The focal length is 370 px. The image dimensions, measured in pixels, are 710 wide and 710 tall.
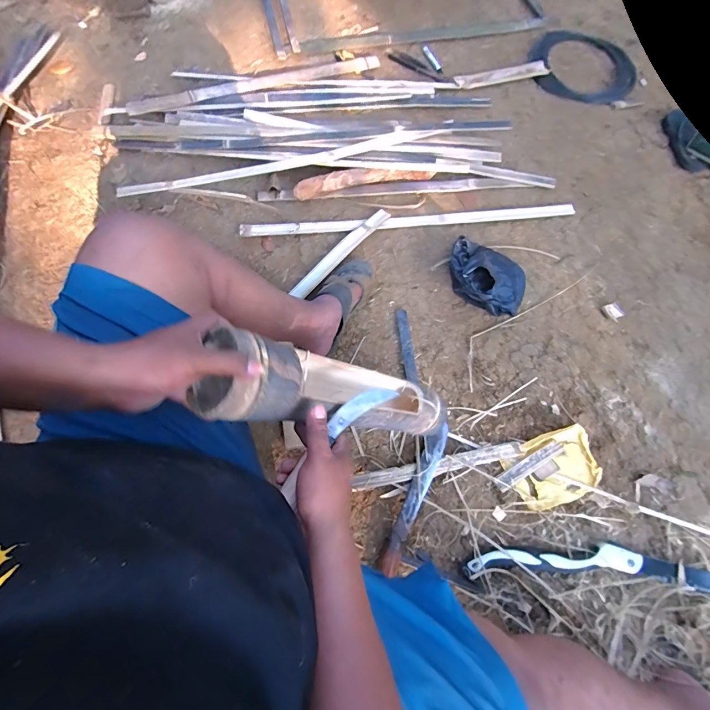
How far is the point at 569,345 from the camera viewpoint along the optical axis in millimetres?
893

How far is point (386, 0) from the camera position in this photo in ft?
4.427

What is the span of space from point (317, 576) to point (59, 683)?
21.9cm

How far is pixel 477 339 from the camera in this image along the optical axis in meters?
0.886

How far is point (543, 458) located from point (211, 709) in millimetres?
763

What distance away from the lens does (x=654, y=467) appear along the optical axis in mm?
804

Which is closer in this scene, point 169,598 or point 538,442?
point 169,598

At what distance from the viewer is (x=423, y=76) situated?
120.3 centimetres

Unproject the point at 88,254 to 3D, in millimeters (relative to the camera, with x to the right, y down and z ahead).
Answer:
(-300, -113, 421)

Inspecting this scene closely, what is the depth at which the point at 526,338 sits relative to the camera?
884 mm

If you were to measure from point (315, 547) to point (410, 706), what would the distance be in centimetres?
19.5

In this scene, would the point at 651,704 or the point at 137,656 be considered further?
the point at 651,704

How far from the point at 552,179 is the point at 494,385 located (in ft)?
2.220

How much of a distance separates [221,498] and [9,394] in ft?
0.587

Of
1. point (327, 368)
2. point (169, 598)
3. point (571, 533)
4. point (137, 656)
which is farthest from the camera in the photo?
point (571, 533)

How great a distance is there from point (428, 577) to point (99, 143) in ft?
4.347

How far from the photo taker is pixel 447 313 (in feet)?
2.982

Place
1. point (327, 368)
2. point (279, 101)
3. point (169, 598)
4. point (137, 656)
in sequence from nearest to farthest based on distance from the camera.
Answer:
1. point (137, 656)
2. point (169, 598)
3. point (327, 368)
4. point (279, 101)

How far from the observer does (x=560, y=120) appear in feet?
3.828

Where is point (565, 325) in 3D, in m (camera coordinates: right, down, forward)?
(0.514, -0.072, 0.913)

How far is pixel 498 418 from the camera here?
2.672 ft

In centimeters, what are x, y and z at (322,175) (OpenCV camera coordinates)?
(-8.5, -46.9, 97.6)
